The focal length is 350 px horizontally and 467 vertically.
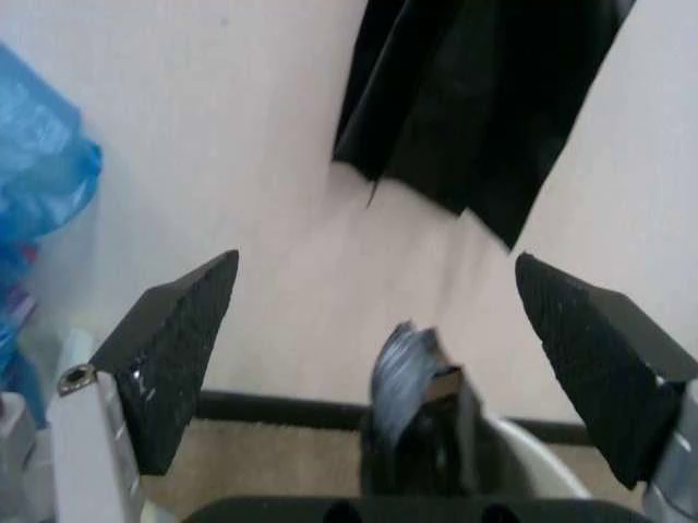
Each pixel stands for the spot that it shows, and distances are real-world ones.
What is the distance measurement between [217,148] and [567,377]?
43.4 cm

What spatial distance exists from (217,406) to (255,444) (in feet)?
0.274

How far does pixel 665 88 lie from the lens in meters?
0.502

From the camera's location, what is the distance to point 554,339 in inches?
4.16

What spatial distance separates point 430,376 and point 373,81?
10.09 inches

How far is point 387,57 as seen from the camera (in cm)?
39.8

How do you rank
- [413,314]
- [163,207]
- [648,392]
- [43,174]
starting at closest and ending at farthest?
[648,392], [43,174], [163,207], [413,314]

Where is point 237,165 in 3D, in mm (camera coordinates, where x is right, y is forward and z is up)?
(-145, 458, 95)

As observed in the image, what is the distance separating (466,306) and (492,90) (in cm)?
29.4

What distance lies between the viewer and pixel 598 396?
0.090 meters

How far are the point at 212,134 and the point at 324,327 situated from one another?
0.939 ft

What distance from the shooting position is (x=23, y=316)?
1.457 feet

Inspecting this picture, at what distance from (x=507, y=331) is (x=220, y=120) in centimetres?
56.6

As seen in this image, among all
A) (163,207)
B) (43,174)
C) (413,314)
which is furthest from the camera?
(413,314)

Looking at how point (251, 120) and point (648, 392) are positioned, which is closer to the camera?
point (648, 392)

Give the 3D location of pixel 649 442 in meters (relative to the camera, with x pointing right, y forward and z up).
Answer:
(0.065, 0.077, -0.030)

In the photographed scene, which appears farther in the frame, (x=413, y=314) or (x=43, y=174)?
(x=413, y=314)

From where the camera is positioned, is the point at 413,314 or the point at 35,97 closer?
the point at 35,97

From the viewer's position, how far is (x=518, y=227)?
44.3 centimetres

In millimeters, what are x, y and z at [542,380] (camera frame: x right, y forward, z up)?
(412, 752, -189)

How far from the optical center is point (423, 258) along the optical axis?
570 millimetres

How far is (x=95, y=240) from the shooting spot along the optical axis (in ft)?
1.530

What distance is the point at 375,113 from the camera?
0.427m
